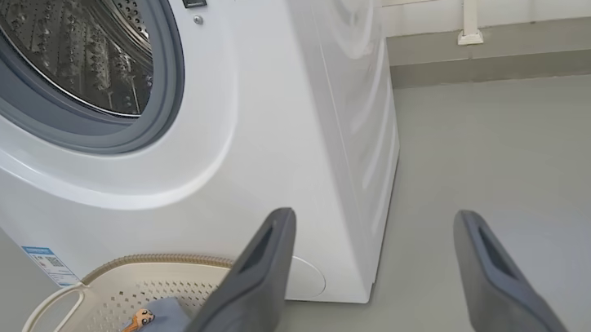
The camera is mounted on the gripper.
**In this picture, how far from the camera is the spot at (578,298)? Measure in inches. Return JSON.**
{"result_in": 19.0}

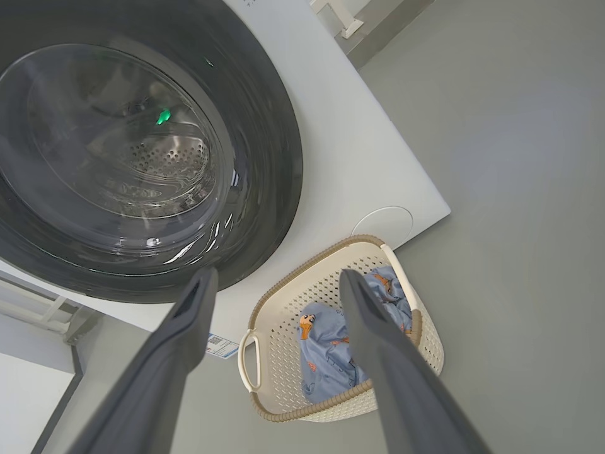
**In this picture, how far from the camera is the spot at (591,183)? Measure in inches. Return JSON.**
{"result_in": 17.4}

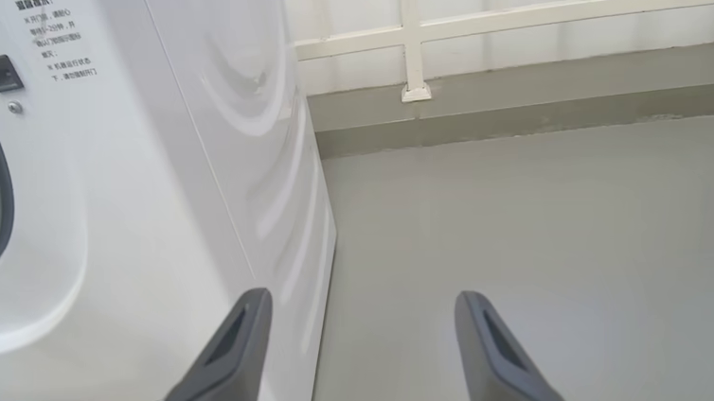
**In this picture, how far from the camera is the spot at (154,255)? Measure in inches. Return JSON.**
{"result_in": 13.4}

